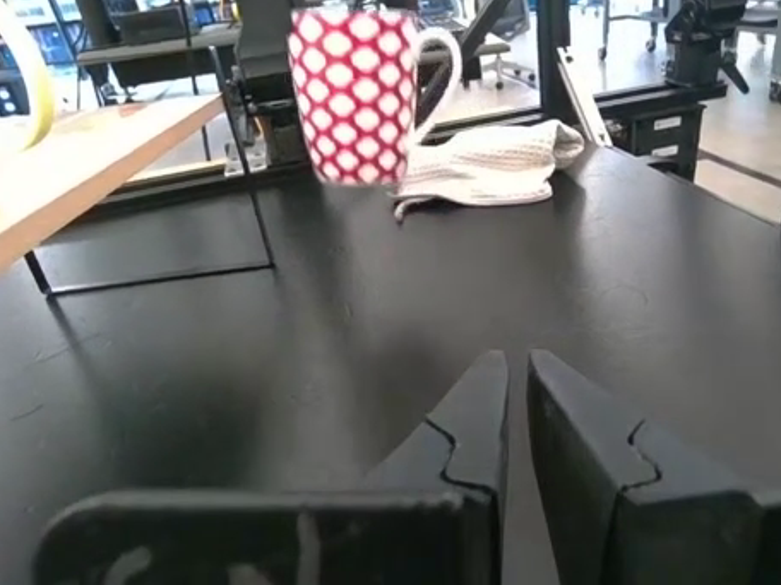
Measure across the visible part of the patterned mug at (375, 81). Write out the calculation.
Actual size ~ 10.6 cm
Edges: (375, 11), (375, 183)
Size in pixels = 183 - 11 = 172 px
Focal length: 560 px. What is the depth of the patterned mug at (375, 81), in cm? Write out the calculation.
Distance from the camera = focal length * actual size / size in pixels = 560 * 10.6 / 172 = 34.5 cm
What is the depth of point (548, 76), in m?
0.766
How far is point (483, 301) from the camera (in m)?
0.405
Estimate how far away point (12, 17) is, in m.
0.202
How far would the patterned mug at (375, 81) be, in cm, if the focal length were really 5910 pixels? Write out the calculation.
Distance from the camera = focal length * actual size / size in pixels = 5910 * 10.6 / 172 = 364.2 cm
